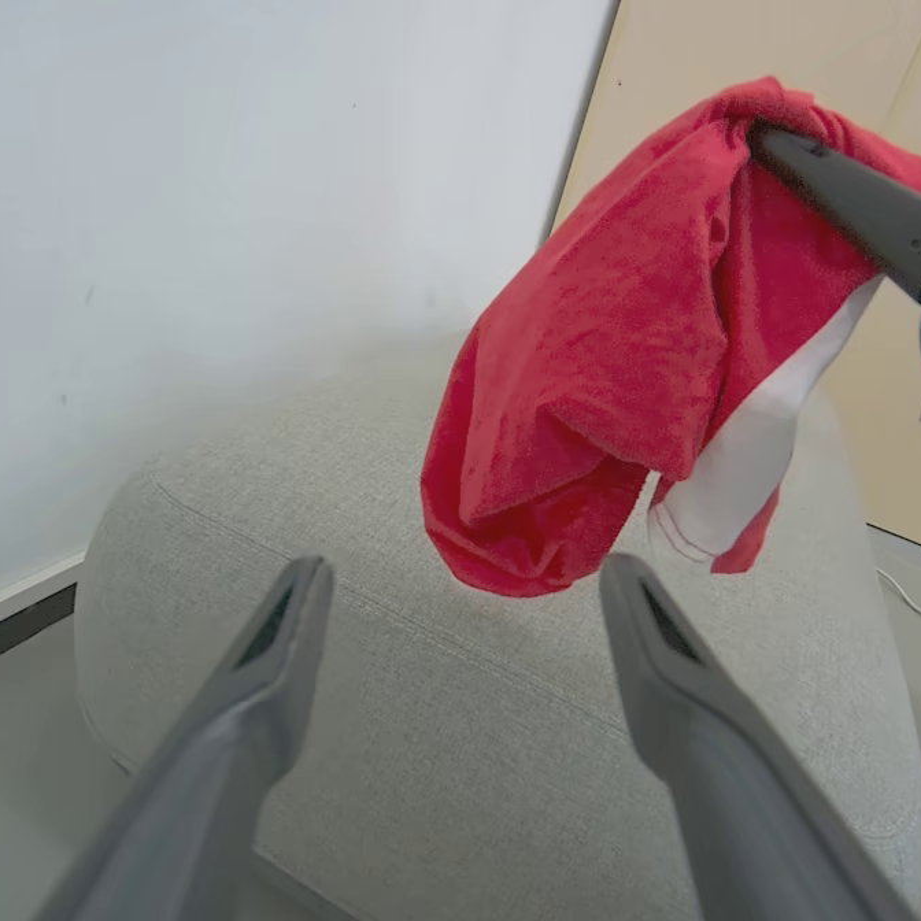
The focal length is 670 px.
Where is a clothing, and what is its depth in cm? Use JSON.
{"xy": [657, 340], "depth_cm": 21.8}
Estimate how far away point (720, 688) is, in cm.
7.9
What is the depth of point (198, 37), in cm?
58.0
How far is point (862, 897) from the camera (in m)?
0.056
